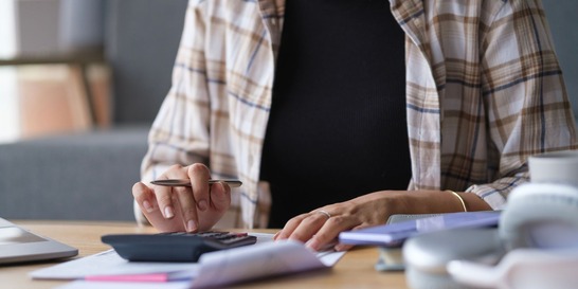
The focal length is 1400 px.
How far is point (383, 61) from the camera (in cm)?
246.6
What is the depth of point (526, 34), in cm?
234.4
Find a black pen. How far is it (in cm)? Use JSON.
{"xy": [188, 182], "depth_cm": 202.4}
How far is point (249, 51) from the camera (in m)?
2.521
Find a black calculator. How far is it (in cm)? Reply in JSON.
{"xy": [174, 245], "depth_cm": 160.7}
